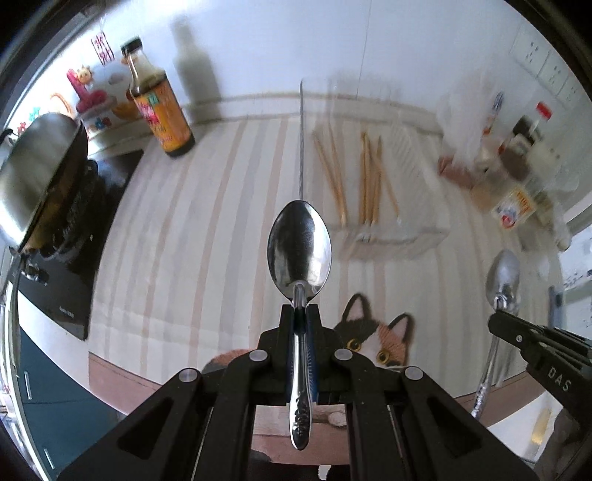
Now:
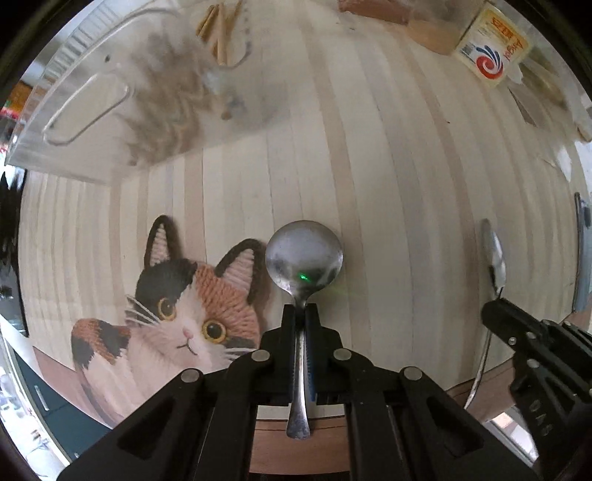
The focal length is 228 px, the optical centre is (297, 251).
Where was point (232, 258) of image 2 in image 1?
[397, 321]
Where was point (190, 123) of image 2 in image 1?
[374, 241]
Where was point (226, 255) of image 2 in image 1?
[394, 319]
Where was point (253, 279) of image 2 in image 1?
[405, 332]
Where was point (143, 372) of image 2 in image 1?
hidden
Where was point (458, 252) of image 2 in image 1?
[480, 323]
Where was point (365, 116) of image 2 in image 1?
[451, 259]
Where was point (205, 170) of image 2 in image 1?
[385, 274]
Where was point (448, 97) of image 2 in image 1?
[484, 244]
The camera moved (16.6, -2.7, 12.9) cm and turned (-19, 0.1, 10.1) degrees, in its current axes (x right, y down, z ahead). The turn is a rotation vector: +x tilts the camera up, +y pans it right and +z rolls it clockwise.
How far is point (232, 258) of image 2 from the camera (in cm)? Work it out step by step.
In image 1: (397, 321)
Lens distortion: too large to triangulate
Depth by eye: about 13.1 cm
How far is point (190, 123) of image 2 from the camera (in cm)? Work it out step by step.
In image 1: (374, 241)
Lens distortion: too large to triangulate
Depth by eye: about 13.4 cm
